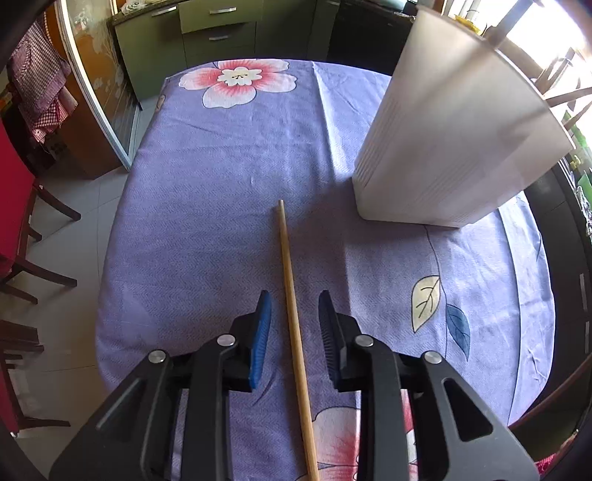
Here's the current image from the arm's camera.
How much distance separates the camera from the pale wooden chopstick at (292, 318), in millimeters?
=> About 144 mm.
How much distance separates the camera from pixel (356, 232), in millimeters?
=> About 176 mm.
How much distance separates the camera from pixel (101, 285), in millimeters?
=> About 135 mm.
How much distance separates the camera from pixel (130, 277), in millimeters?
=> About 141 mm.
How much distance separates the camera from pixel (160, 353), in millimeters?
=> About 66 mm.
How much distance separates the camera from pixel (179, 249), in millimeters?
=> About 155 mm.
